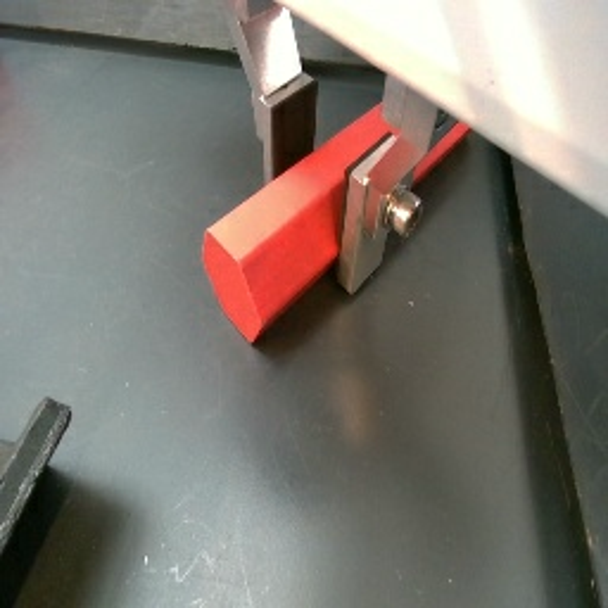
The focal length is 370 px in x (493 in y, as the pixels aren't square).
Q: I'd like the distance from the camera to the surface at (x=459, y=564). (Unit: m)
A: 0.095 m or so.
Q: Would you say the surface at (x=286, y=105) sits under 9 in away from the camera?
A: yes
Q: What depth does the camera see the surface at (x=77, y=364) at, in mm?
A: 128 mm.
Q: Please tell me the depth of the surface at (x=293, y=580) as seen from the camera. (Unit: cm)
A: About 9.4 cm from the camera.
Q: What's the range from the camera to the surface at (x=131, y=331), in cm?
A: It's about 13.5 cm away.
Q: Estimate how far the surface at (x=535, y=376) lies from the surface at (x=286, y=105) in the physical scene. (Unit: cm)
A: It's about 11.1 cm.
